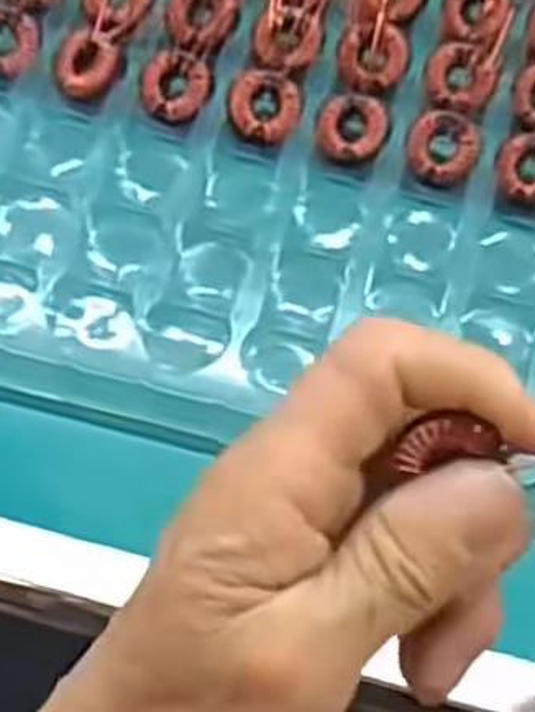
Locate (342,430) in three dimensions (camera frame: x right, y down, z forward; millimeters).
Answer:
(15, 15, 219)

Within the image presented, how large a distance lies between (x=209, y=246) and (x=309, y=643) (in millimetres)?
217

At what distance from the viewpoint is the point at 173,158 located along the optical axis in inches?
16.28

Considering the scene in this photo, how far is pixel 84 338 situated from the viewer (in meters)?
0.384

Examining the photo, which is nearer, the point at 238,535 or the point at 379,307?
the point at 238,535

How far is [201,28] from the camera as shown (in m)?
0.432

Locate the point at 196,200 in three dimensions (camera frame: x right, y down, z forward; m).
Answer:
(-0.026, -0.056, 0.409)

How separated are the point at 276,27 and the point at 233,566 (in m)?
0.274

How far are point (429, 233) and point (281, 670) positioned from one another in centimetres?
23.3

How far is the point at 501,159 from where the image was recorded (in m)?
0.411

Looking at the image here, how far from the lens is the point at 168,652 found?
0.703ft

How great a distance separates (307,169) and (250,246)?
37 mm

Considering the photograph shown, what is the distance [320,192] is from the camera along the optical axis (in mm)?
410

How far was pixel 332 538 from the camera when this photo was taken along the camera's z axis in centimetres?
22.3

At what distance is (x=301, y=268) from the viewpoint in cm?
40.1

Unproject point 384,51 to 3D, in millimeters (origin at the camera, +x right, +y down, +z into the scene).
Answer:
(45, -115, 430)

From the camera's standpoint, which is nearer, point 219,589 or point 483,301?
point 219,589

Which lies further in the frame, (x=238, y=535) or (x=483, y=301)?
(x=483, y=301)

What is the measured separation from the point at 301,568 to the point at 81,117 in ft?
0.828

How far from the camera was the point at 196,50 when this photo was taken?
0.428 m

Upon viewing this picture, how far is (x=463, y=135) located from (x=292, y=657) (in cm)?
25.7
